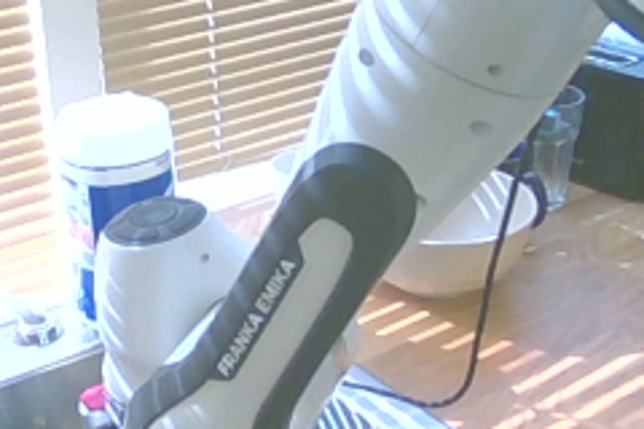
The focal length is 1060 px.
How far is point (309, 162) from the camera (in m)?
0.528
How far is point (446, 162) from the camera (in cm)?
51.6
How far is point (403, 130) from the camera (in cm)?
51.3
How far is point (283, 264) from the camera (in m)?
0.537
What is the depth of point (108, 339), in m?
0.711
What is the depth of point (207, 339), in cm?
57.5
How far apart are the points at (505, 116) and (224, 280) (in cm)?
22.9
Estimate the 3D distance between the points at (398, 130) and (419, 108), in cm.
1.5
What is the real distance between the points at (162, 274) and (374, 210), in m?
0.198
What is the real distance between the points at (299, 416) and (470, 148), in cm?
19.7
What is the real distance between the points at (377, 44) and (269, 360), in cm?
17.5
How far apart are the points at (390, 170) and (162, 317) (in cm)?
22.6
